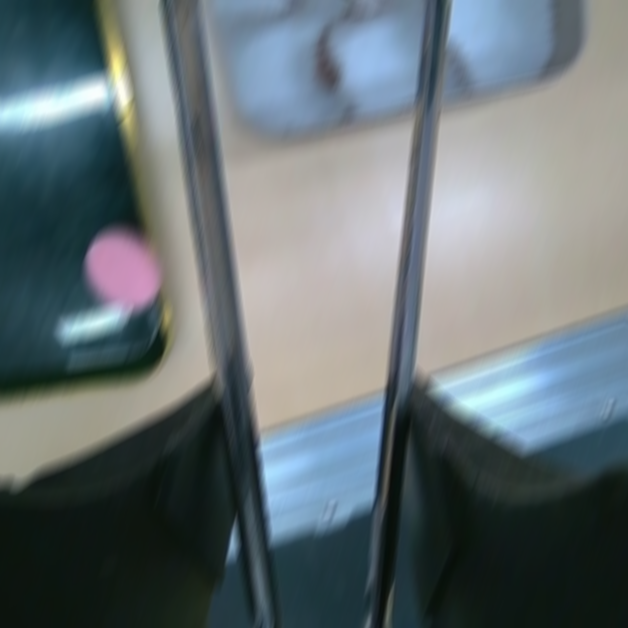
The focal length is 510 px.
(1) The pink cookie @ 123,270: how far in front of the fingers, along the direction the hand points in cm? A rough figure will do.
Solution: approx. 12cm
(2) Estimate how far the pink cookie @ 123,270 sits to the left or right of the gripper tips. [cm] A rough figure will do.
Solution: 11cm to the left
